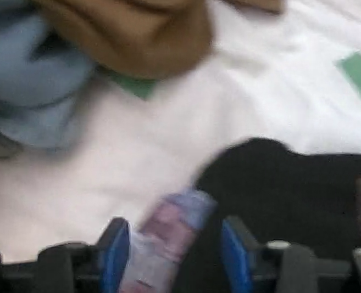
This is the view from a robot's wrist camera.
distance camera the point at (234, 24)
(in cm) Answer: Around 27.9 cm.
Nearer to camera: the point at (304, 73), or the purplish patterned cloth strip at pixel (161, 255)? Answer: The purplish patterned cloth strip at pixel (161, 255).
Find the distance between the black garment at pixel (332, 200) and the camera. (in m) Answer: Around 0.228 m.
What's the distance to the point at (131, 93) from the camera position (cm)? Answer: Around 23.9 cm.
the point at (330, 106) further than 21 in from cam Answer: No.
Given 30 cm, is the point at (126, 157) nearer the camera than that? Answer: Yes.
